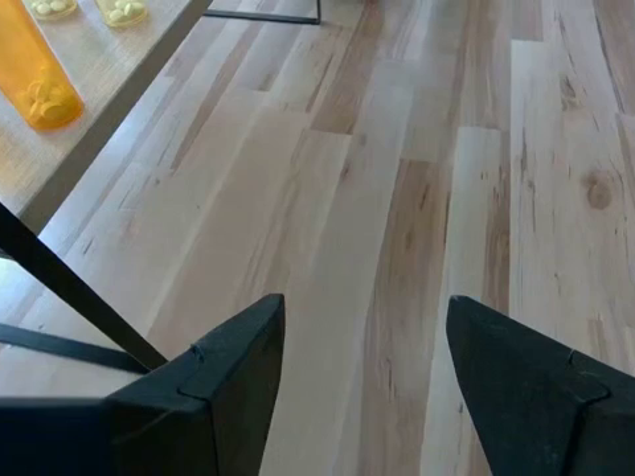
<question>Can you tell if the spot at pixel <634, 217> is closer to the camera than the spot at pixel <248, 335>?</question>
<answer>no</answer>
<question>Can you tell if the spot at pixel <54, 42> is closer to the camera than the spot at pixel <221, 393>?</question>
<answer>no</answer>
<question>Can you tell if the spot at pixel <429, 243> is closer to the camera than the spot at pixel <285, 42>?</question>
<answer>yes</answer>
